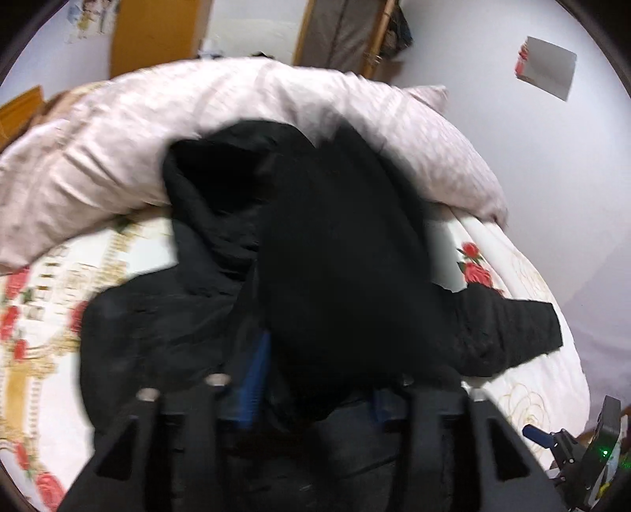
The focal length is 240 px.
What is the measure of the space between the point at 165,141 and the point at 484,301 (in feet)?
1.928

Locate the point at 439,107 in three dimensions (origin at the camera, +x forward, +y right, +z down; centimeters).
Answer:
(61.0, 43.9, -56.4)

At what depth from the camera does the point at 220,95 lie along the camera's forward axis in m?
0.342

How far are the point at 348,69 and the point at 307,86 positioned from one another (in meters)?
2.661

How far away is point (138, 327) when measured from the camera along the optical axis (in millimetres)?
215

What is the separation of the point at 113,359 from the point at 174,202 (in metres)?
0.212

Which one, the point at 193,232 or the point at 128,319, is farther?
the point at 193,232

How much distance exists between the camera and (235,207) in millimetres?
375

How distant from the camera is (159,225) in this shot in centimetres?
37.7

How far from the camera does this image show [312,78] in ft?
1.292

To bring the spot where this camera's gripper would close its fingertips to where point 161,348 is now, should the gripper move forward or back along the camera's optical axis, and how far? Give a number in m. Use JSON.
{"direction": "forward", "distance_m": 0.083}

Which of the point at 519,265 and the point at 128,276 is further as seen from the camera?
the point at 519,265

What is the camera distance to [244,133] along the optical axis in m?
0.339

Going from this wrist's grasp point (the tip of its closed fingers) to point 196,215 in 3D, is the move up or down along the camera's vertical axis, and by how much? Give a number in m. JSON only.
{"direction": "up", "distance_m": 0.106}

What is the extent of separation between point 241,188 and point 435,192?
430 millimetres

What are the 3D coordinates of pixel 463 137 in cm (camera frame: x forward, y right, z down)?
(48.8, 40.8, -36.0)

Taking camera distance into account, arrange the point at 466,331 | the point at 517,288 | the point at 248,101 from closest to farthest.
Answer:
the point at 466,331
the point at 248,101
the point at 517,288

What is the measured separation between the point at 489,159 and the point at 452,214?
1020mm

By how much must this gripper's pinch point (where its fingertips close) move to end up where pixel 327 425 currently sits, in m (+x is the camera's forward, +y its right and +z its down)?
(0.079, 0.016, 0.122)

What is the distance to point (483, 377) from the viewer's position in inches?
11.50

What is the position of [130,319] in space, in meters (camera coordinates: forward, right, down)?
(0.216, -0.207, 0.056)

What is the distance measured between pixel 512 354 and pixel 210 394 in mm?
466

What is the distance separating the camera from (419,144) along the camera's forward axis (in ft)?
1.415

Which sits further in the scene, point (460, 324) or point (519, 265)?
point (519, 265)

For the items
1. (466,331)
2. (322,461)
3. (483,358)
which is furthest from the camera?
(466,331)

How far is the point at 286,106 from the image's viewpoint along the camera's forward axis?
1.257 feet

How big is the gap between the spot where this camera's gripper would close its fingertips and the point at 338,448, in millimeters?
157
